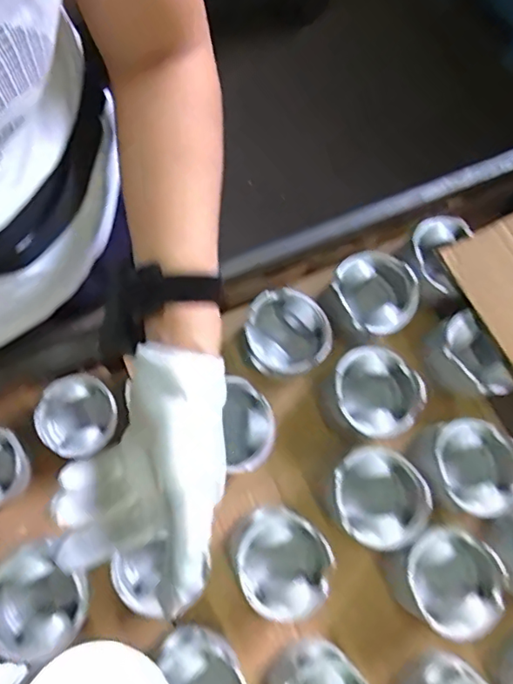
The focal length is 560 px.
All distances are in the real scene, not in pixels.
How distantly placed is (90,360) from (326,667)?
420 mm

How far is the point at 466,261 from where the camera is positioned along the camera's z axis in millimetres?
674

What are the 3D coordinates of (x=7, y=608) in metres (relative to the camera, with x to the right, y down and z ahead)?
(-0.247, 0.257, 0.576)

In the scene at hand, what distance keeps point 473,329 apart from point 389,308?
0.096 m

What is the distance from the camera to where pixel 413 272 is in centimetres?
66.2

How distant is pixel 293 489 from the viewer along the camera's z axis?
68.8 centimetres

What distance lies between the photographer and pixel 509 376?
2.182 feet

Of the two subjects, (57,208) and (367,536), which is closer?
(57,208)

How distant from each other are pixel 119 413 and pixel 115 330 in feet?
0.935

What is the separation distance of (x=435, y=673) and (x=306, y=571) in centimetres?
15.4

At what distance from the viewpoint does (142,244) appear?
37.1 centimetres

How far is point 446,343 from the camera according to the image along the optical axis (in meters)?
0.661

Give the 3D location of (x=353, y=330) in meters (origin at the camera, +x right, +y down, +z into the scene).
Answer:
(0.113, -0.018, 0.689)

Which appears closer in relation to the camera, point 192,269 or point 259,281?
point 192,269

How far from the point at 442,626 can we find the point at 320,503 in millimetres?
156

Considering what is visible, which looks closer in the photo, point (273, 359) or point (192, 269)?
point (192, 269)

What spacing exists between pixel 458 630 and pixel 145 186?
0.512 metres

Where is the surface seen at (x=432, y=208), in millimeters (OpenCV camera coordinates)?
(225, -176, 733)

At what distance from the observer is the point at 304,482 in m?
0.687

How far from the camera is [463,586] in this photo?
65.5cm

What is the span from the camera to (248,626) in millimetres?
647

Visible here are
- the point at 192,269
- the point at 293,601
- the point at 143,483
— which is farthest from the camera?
the point at 293,601

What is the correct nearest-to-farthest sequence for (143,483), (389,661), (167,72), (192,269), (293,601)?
(167,72) < (192,269) < (143,483) < (293,601) < (389,661)
